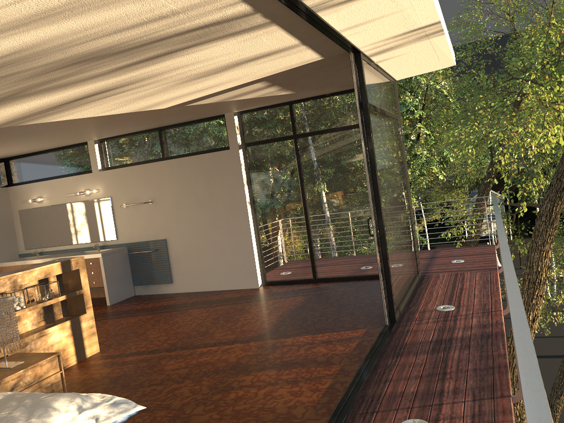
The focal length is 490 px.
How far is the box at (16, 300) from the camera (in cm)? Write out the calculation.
Opposite edges: (0, 298), (25, 298)
Actual size ≈ 22.0 cm
Size in the image = 25 − 0 = 25 px
Depth = focal length × actual size ÷ size in the image = 490 × 22.0 ÷ 25 = 431.2 cm
